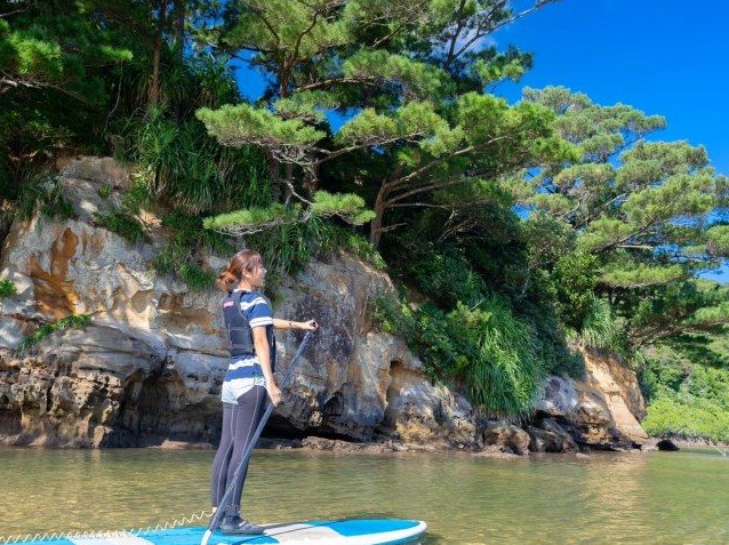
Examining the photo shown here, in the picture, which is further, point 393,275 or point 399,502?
point 393,275

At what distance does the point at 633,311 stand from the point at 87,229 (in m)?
16.1

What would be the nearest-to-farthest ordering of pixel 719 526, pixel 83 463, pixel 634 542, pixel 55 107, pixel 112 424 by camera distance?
pixel 634 542 → pixel 719 526 → pixel 83 463 → pixel 112 424 → pixel 55 107

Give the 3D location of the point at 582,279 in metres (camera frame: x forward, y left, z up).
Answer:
(18.44, -5.91, -0.19)

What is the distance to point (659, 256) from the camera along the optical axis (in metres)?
21.0

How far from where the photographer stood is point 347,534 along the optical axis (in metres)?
4.07

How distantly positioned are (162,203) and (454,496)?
25.3 ft

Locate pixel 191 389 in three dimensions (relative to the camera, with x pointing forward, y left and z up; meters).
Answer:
(10.44, 2.75, -1.85)

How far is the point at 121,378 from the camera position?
9.63 meters

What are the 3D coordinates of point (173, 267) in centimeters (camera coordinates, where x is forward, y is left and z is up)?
(1103, 321, 8)

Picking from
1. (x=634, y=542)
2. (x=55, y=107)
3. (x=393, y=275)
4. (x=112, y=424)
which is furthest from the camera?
(x=393, y=275)

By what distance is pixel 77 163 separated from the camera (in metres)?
11.4

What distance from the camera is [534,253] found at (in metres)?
17.4

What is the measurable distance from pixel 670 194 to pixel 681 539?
51.9 feet

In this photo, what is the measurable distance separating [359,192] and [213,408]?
20.7 feet

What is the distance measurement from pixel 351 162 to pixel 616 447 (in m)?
9.20

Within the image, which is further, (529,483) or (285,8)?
(285,8)

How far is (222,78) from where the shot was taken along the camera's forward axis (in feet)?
41.8

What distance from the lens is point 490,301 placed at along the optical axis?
15456 mm

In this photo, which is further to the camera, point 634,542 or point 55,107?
point 55,107

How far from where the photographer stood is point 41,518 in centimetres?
441

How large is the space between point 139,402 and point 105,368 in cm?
101

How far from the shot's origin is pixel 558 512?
19.0ft
